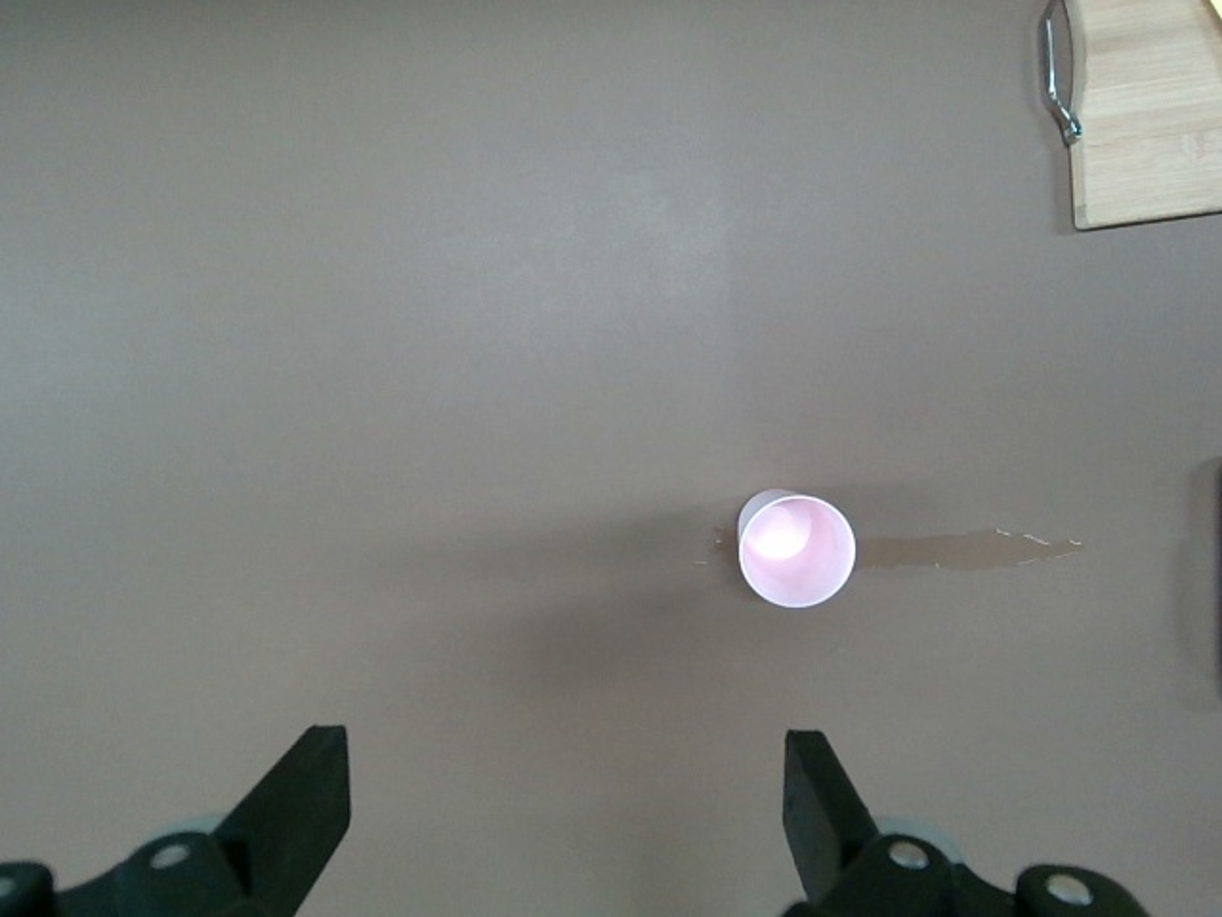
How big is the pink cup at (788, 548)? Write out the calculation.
Physical size: about 8.5 cm
Edge pixels: (739, 548), (854, 548)
Size in pixels = 854 - 739 = 115 px
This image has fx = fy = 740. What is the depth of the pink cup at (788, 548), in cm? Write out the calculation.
Depth = focal length * physical size / size in pixels = 740 * 8.5 / 115 = 54.7 cm
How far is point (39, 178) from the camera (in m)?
0.541
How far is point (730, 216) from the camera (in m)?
0.537
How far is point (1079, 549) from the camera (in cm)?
57.0
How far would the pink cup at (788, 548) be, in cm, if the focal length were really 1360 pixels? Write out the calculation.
Depth = focal length * physical size / size in pixels = 1360 * 8.5 / 115 = 100.5 cm
